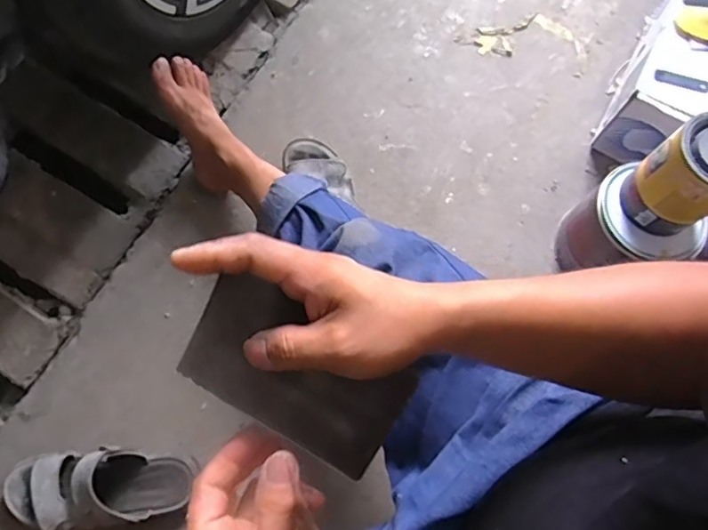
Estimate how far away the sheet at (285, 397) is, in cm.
32.3
